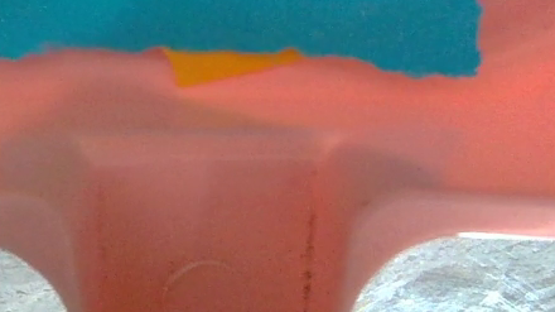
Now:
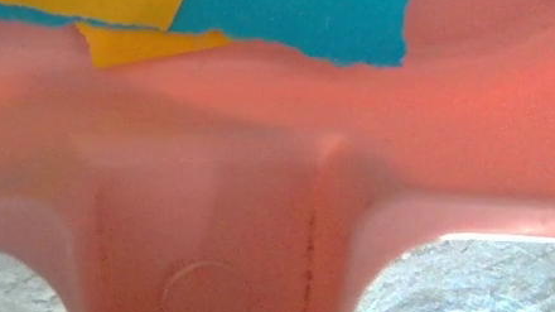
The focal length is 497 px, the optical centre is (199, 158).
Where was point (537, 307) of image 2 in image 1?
[547, 291]
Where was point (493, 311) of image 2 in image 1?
[505, 292]
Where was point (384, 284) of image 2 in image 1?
[407, 257]
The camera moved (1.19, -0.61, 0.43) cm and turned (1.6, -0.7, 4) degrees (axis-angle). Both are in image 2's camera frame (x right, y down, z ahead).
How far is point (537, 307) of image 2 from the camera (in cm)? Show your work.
In image 1: (547, 291)
Lens distortion: too large to triangulate
Depth by eye ≈ 13.9 cm
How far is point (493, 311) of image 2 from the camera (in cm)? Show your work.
In image 1: (505, 292)
Lens distortion: small
Corrected for the turn = (505, 292) rotated by (-1.6, 0.7, -4) degrees = (525, 286)
Parallax in x = 525 - 493 = 32 px
Pixels from centre = 525 - 199 = 326 px
Depth = (focal length · move right - pixels from centre · move ahead) / parallax = (497 · 1.19 - 326 · 0.43) / 32 = (591.43 - 140.18) / 32 = 451.25 / 32 = 14.1 cm
